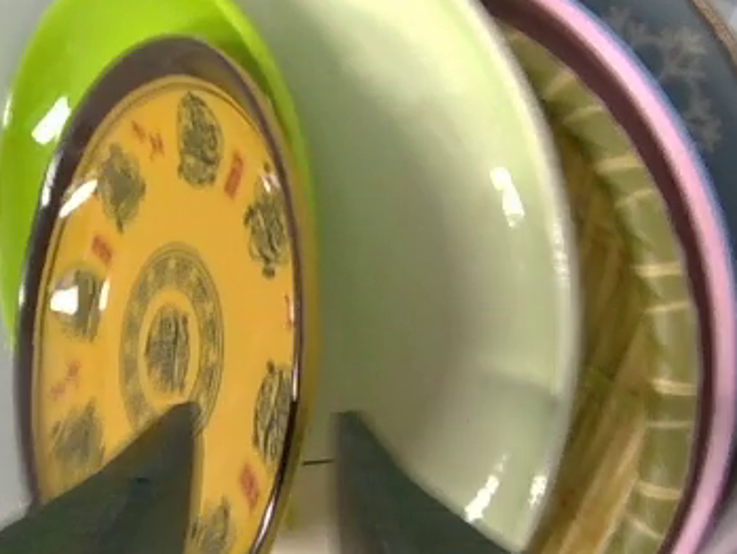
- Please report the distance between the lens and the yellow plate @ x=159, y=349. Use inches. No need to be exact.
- Roughly 8 inches.
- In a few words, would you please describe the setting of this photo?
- A close-up row of upright dishes
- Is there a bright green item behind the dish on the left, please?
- Yes, a bright green item is visible behind it.
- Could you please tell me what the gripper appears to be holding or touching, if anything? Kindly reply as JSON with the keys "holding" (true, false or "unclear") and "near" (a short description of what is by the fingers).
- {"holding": "unclear", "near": "the rim of a plate with dark printed designs"}
